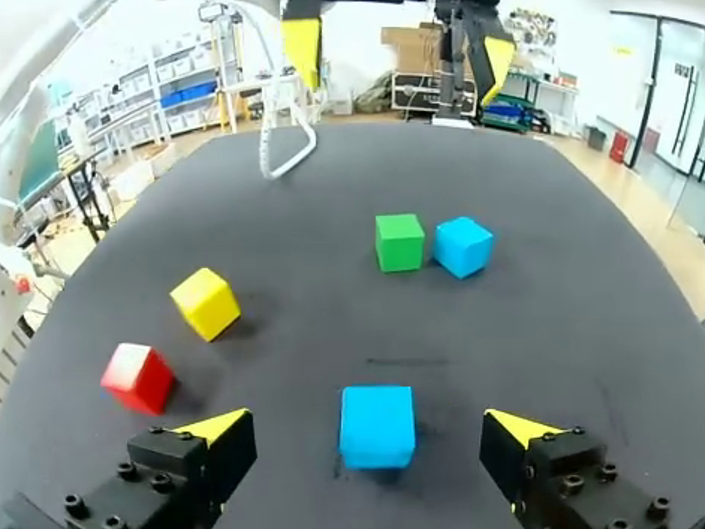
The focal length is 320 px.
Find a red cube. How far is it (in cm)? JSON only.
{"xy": [138, 375], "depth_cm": 13.1}
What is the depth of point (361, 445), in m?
0.117
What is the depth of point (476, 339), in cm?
19.0
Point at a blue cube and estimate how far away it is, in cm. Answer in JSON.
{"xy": [377, 433], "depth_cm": 12.0}
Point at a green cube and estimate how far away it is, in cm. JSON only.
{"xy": [401, 239], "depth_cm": 21.3}
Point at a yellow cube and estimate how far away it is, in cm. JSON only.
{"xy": [205, 300], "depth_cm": 16.9}
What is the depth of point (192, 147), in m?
2.875
